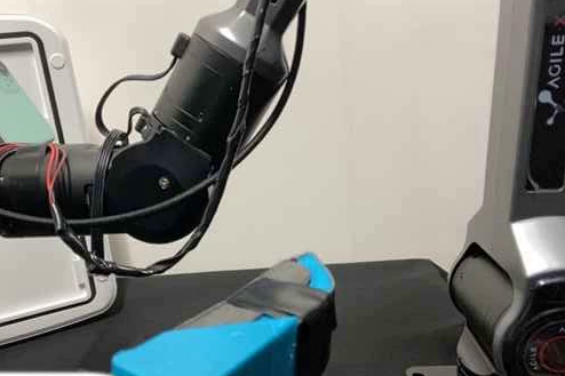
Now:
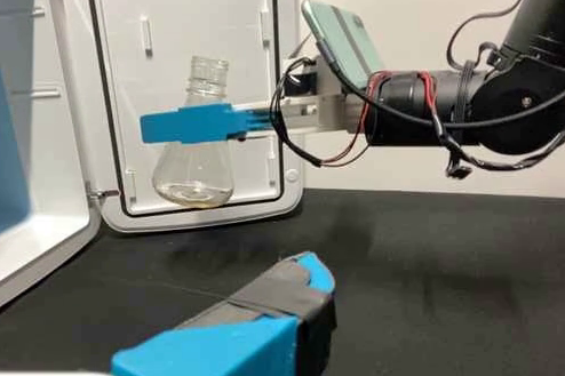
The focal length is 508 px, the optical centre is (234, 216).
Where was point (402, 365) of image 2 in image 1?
out of view
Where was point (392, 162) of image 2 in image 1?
[212, 243]
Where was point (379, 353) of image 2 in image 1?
out of view
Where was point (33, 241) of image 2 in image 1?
out of view
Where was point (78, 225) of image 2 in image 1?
out of view
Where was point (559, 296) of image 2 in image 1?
out of view
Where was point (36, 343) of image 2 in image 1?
out of view
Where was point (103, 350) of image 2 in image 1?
out of view
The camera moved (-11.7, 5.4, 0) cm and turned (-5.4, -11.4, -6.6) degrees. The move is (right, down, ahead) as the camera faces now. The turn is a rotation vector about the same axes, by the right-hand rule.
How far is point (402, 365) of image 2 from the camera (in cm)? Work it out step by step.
Same point in image 1: out of view, so can't triangulate
Depth ≈ 38.2 cm
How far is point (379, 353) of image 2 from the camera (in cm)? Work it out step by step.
Same point in image 1: out of view, so can't triangulate
Depth ≈ 39.7 cm
